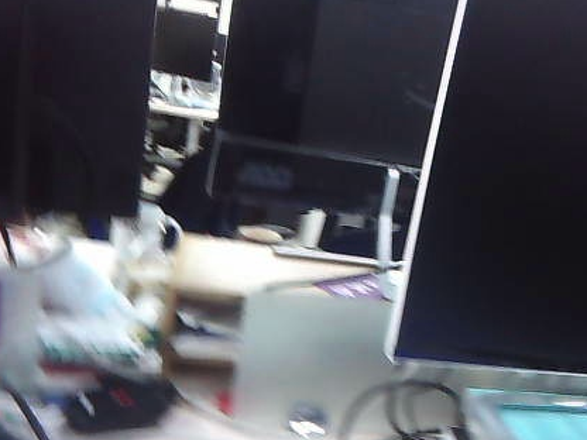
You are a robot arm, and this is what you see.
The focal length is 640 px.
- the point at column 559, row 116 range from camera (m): 0.479
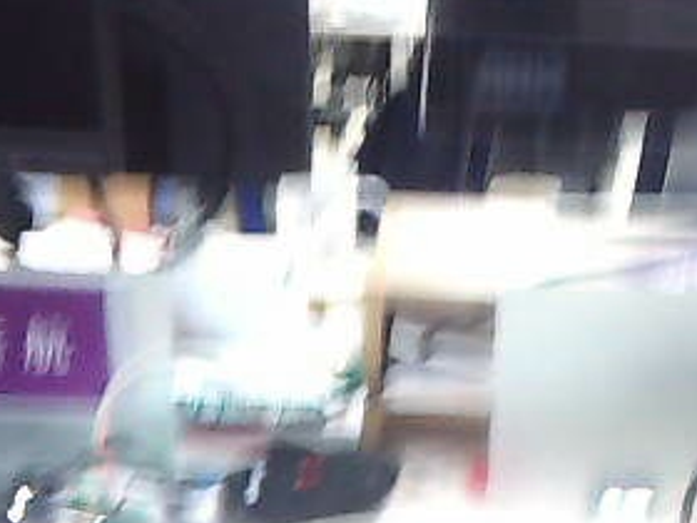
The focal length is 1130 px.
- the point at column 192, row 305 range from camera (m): 0.786
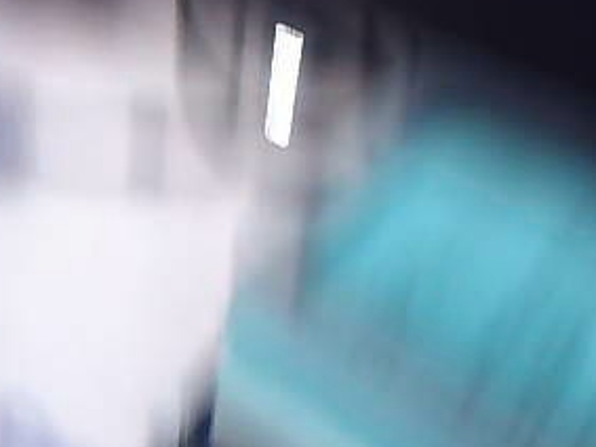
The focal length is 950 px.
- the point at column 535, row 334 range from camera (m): 0.324
